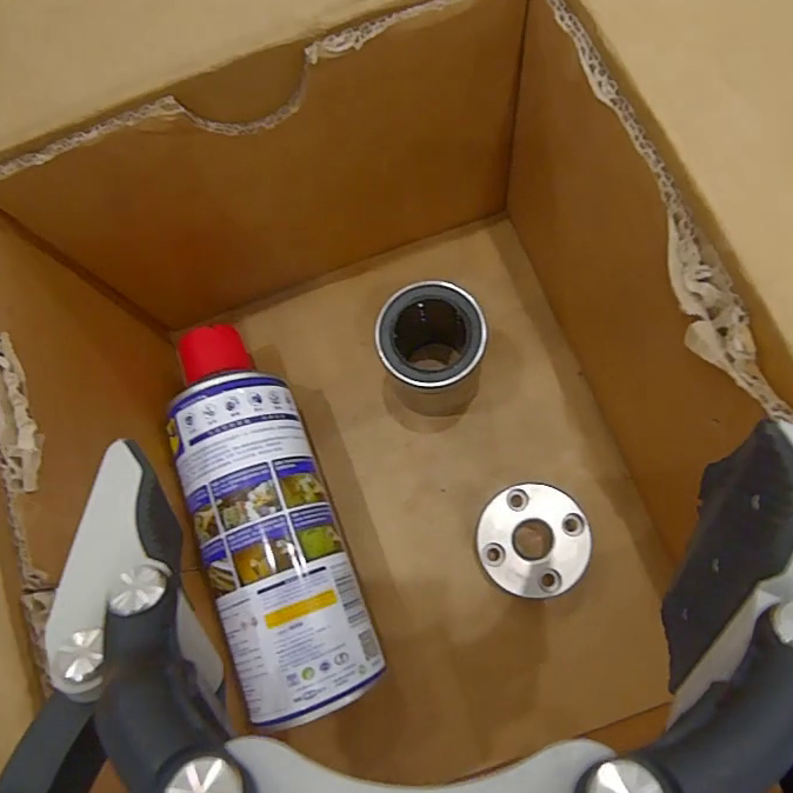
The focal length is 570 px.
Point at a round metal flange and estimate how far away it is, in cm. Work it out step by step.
Position in the image: (534, 542)
Edges: (534, 482), (534, 598)
Size in pixels = 598 - 482 = 116 px
Actual size ≈ 5.7 cm
Depth = focal length · actual size / size in pixels = 570 · 5.7 / 116 = 28.0 cm
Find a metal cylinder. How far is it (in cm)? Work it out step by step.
Position in the image: (430, 327)
Edges: (388, 370), (484, 324)
Size in pixels = √((484 - 388)² + (370 - 324)²) = 106 px
Actual size ≈ 5.0 cm
Depth = focal length · actual size / size in pixels = 570 · 5.0 / 106 = 26.9 cm
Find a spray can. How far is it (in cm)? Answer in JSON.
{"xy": [278, 568], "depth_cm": 24.8}
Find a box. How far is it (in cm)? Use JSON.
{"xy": [273, 73], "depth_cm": 20.8}
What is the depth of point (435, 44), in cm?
21.4
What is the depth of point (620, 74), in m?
0.186
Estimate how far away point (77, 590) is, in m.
0.090
